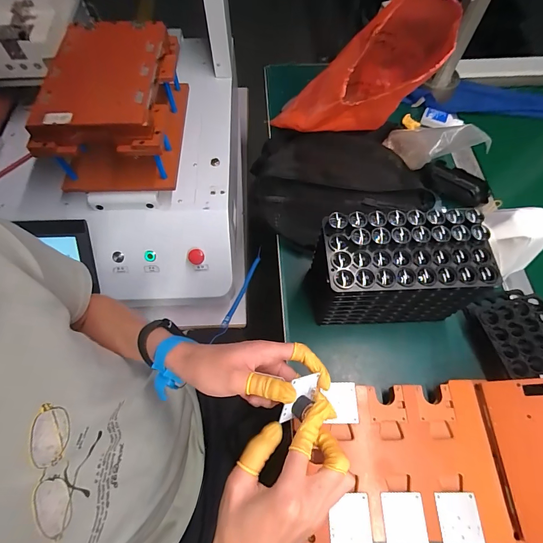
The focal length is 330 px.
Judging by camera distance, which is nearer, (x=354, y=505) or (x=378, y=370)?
(x=354, y=505)

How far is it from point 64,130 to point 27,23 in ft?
0.93

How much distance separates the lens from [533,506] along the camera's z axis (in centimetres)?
35.1

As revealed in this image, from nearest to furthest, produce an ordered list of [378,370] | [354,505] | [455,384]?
[354,505]
[455,384]
[378,370]

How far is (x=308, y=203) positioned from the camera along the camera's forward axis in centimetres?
56.7

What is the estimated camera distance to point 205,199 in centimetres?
61.2

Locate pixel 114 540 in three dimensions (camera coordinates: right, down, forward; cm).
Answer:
(-15.5, 26.5, 32.8)

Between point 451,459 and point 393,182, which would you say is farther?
point 393,182

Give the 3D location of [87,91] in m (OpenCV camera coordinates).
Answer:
(-0.274, -0.268, 0.496)

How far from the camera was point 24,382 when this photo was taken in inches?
9.87

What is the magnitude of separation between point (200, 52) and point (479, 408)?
0.90 m

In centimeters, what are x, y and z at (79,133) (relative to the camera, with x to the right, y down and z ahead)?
(-27.5, -19.7, 47.8)

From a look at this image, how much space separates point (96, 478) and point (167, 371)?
11.0cm

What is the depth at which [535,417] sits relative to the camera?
1.235 feet

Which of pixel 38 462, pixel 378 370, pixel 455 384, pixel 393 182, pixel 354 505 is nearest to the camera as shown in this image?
pixel 38 462

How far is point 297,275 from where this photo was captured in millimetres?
532

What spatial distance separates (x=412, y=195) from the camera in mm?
537

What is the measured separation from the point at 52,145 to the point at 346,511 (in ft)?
1.99

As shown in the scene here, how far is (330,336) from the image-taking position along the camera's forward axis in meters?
0.49

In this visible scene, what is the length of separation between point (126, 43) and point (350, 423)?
645 mm

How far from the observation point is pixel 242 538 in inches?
10.60

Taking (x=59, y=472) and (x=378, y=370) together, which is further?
(x=378, y=370)

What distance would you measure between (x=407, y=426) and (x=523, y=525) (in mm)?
138
